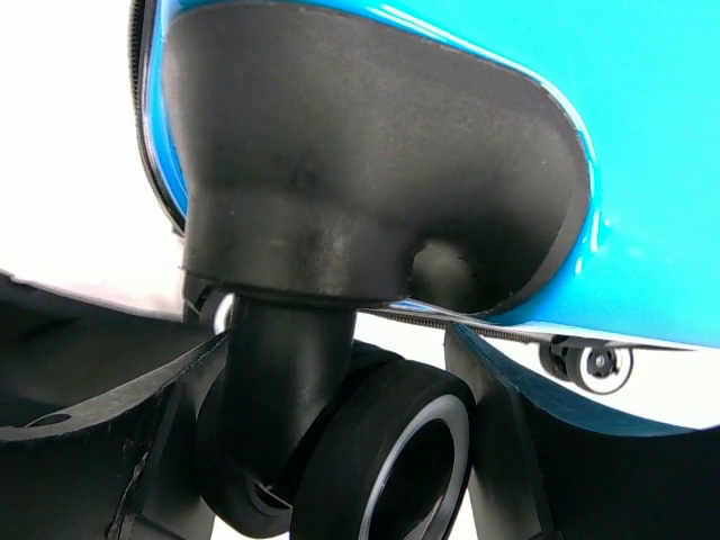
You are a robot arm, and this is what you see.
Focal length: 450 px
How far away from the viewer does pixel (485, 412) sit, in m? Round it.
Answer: 0.10 m.
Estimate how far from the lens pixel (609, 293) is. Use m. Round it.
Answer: 0.10 m.
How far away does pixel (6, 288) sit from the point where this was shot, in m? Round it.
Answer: 0.12 m.
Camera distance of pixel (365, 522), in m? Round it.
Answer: 0.08 m.
